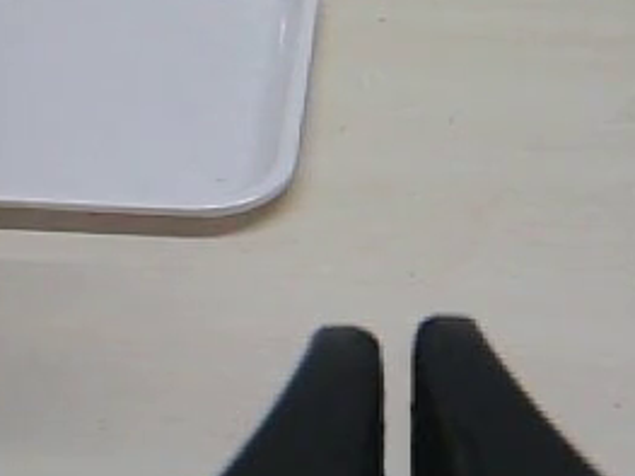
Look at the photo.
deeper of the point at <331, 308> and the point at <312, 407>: point at <331, 308>
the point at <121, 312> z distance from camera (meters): 0.41
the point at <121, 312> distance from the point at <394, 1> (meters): 0.25
